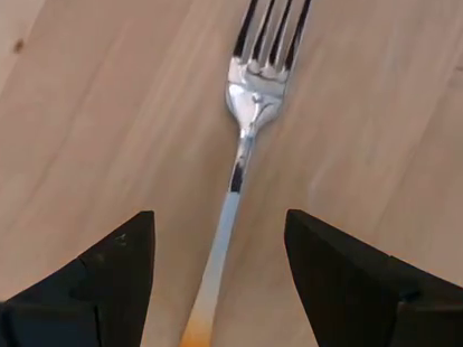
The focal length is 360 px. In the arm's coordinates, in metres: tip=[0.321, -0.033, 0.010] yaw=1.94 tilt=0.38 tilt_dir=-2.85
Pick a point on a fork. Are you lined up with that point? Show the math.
Fork: at (243, 143)
Spot straight below the gripper: (217, 228)
Offset right in the picture ≈ 0.009 m
Offset up in the picture ≈ 0.028 m
Picture right, in the arm's axes = (cos(yaw), sin(yaw)) = (cos(1.94), sin(1.94)) = (-0.361, 0.933)
Picture up, in the arm's axes = (-sin(yaw), cos(yaw)) = (-0.933, -0.361)
Move = offset right × picture right + offset up × picture up = 0.009 × (-0.361, 0.933) + 0.028 × (-0.933, -0.361) = (-0.029, -0.002) m
New position = tip + move = (0.321, -0.033) + (-0.029, -0.002) = (0.292, -0.035) m
Length of the move = √((-0.029)² + (-0.002)²) = 0.029 m
Lined up (within 0.02 m)? 0.029 ≥ 0.02, so no
